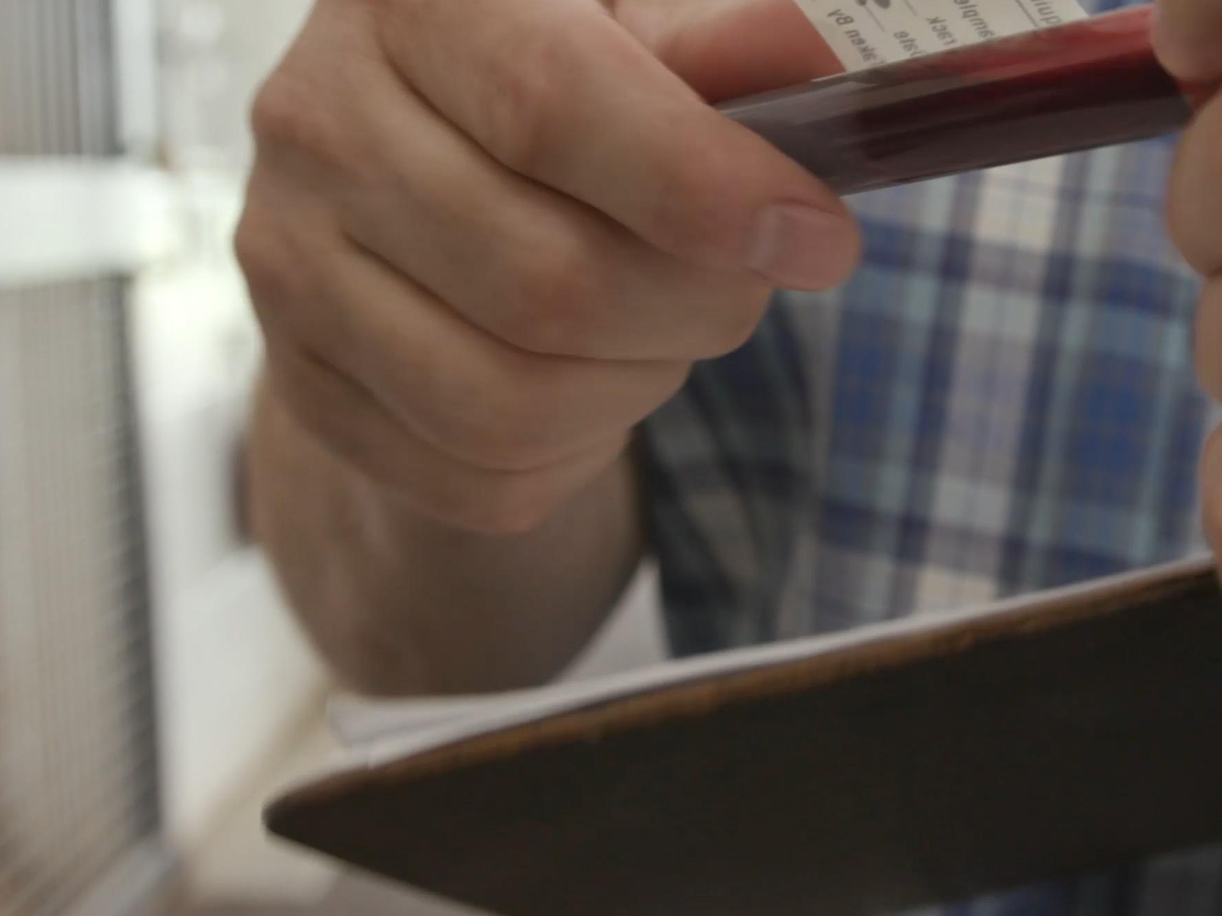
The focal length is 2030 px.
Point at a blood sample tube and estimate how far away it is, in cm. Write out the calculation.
Position in the image: (977, 107)
Endpoints: (727, 113), (1168, 75)
Size in the image = √((1168 - 727)² + (113 - 75)²) = 443 px
Real size ≈ 6.2 cm
Distance from the camera = focal length × real size / size in the image = 2030 × 6.2 / 443 = 28.4 cm
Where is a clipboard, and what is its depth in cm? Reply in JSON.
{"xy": [894, 764], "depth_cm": 36.1}
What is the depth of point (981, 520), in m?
0.497
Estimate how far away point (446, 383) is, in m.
0.354
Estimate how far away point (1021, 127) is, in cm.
28.5
